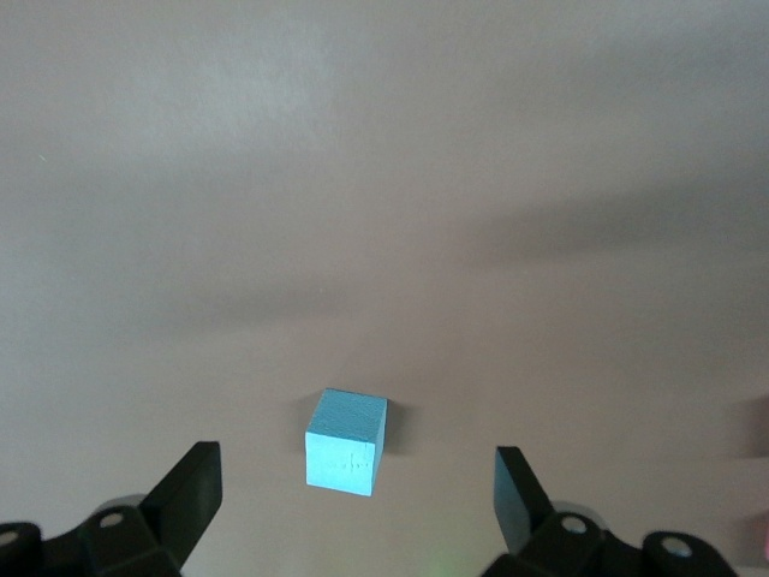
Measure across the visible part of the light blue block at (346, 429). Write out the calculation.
Real size ≈ 8.2 cm
Opposite edges: (335, 490), (353, 393)
Size in the image = √((353 − 335)² + (490 − 393)²) = 99 px
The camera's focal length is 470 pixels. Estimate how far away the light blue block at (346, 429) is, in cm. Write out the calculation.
Depth = focal length × real size / size in the image = 470 × 8.2 / 99 = 38.9 cm
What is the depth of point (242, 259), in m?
0.381
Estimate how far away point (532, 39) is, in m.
0.286
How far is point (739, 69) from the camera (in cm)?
27.7
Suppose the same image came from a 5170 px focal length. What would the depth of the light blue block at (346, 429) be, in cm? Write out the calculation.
Depth = focal length × real size / size in the image = 5170 × 8.2 / 99 = 428.2 cm
